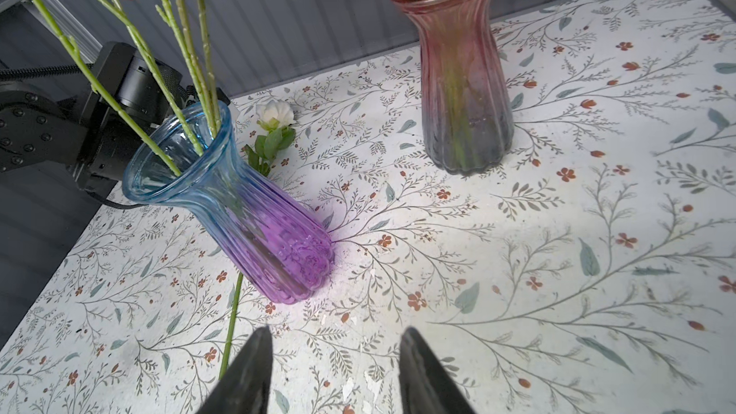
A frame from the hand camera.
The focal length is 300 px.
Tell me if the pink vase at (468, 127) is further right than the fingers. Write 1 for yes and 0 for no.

1

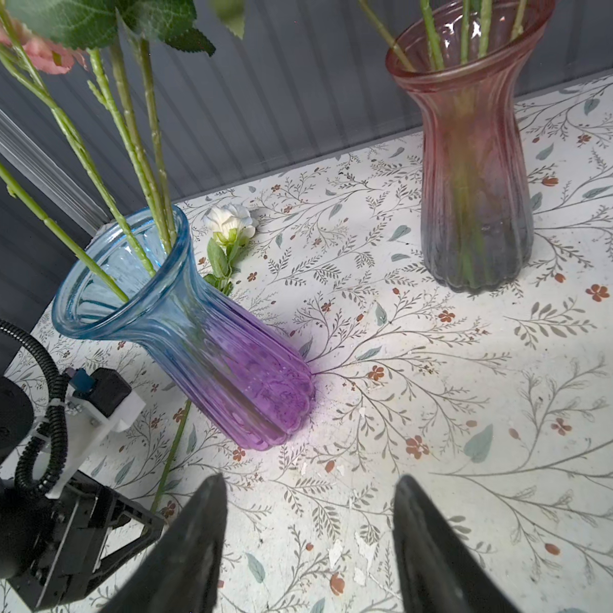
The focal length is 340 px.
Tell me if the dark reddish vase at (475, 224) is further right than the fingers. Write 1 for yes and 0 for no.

1

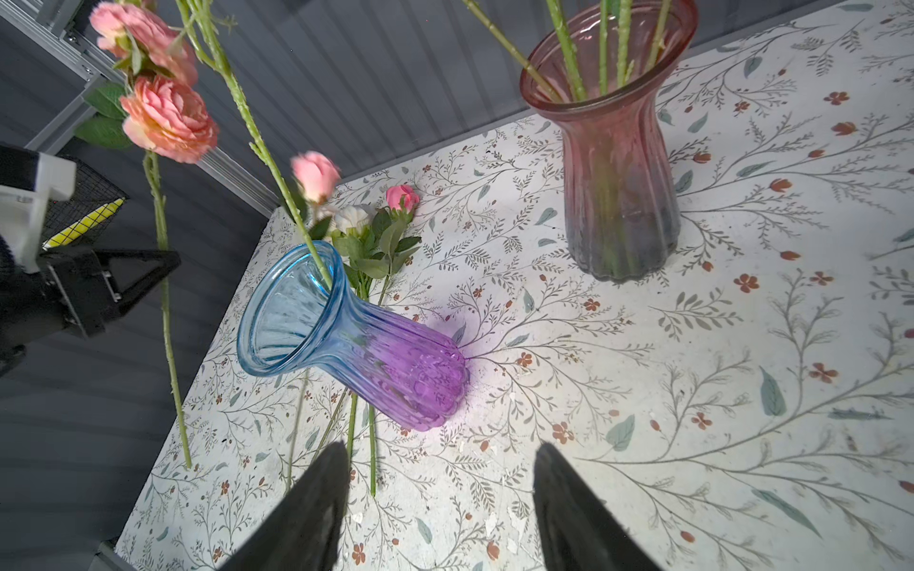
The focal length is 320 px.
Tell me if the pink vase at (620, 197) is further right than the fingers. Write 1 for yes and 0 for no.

1

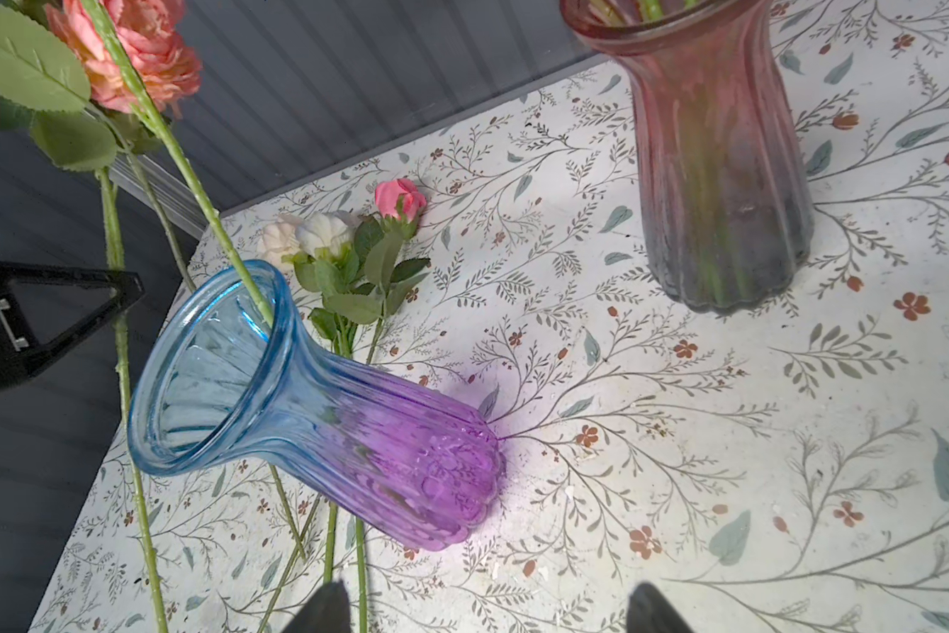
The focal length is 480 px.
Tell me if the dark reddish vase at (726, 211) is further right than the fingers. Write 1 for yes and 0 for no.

1

